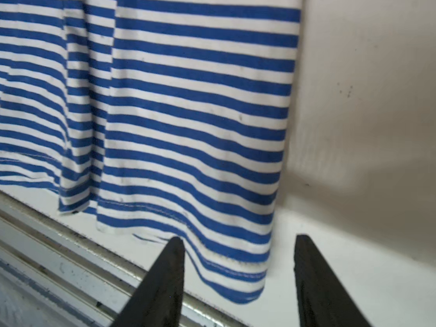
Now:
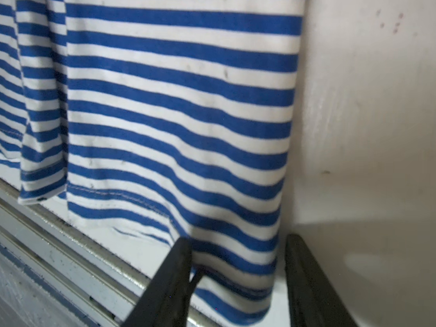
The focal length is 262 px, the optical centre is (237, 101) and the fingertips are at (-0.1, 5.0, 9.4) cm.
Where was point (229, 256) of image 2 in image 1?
[235, 250]
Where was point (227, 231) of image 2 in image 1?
[235, 231]
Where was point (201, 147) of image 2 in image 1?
[218, 168]
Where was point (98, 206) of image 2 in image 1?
[126, 216]
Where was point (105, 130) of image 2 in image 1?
[135, 154]
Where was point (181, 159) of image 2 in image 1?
[200, 177]
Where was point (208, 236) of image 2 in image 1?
[218, 236]
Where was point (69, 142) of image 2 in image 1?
[104, 164]
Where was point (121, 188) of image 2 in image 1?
[146, 201]
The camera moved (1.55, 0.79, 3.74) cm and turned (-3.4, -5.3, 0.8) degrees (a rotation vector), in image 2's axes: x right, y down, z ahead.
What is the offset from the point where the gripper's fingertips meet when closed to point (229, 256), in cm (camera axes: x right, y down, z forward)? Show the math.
Same point in image 1: (235, 250)
Lens distortion: small
Without the rotation = (235, 250) rotated by (3.4, 5.3, -0.8) degrees = (261, 230)
Shift in x = 261 - 229 = 32 px
Pixels from centre = 261 - 237 = 24 px
Depth = (focal length * move right - pixels from centre * move ahead) / shift = (262 * 1.55 - 24 * 3.74) / 32 = (406.1 - 89.76) / 32 = 316.34 / 32 = 9.9 cm
Right of the camera ~ -0.3 cm
Down from the camera ~ 5.5 cm
Offset = (right, down, depth) - fingertips = (-0.3, 5.5, 9.9) - (-0.1, 5.0, 9.4) = (-0.2, 0.5, 0.5) cm
Would closing now pinch that exact spot? yes
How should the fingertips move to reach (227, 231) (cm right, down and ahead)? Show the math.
Same point in image 1: (235, 231)
Lens distortion: small
Without the rotation = (235, 231) rotated by (3.4, 5.3, -0.8) degrees = (261, 212)
Shift in x = 261 - 227 = 34 px
Pixels from centre = 261 - 237 = 24 px
Depth = (focal length * move right - pixels from centre * move ahead) / shift = (262 * 1.55 - 24 * 3.74) / 34 = (406.1 - 89.76) / 34 = 316.34 / 34 = 9.3 cm
Right of the camera ~ -0.4 cm
Down from the camera ~ 4.3 cm
Offset = (right, down, depth) - fingertips = (-0.4, 4.3, 9.3) - (-0.1, 5.0, 9.4) = (-0.3, -0.7, -0.1) cm
Would closing now pinch that exact spot? yes
